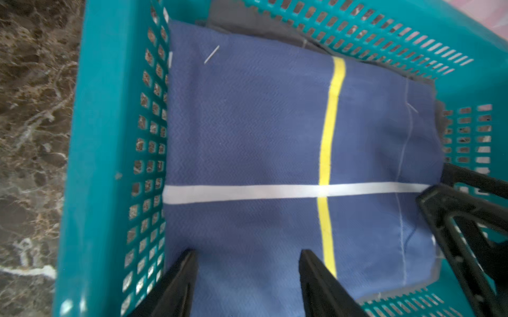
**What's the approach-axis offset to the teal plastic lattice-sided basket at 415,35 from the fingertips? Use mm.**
98 mm

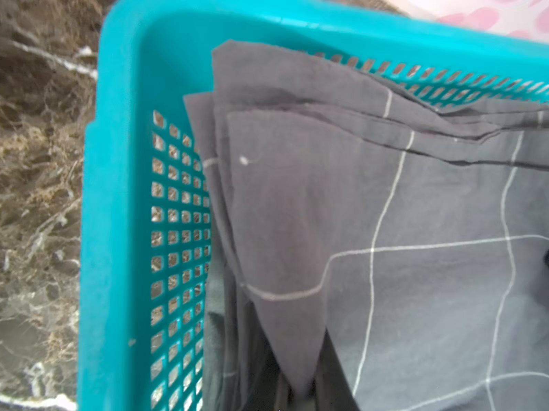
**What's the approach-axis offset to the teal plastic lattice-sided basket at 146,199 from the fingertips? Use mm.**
23 mm

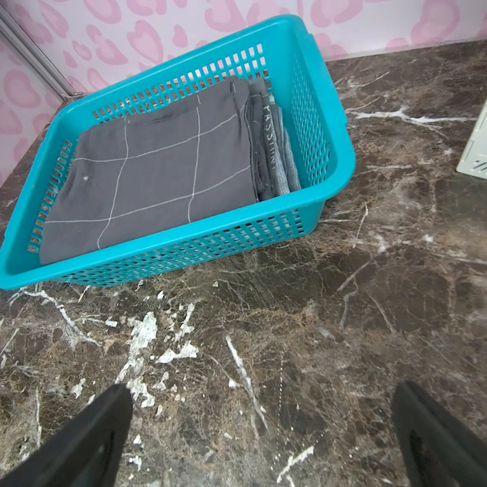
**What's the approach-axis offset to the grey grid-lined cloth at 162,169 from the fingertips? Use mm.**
248 mm

